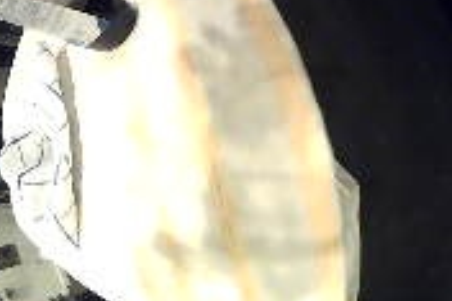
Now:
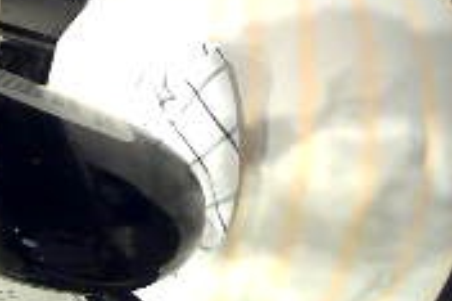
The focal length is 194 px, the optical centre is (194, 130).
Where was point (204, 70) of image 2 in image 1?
[34, 57]
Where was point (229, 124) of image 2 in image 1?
[51, 80]
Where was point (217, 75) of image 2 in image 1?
[39, 55]
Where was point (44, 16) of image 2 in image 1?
out of view
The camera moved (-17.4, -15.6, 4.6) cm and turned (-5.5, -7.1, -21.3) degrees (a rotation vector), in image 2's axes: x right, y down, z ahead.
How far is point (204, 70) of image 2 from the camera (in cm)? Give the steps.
Match in image 1: (34, 57)
Lens distortion: too large to triangulate
Depth ≈ 20.9 cm
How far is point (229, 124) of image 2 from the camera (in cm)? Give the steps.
Match in image 1: (51, 80)
Lens distortion: too large to triangulate
Depth ≈ 20.5 cm
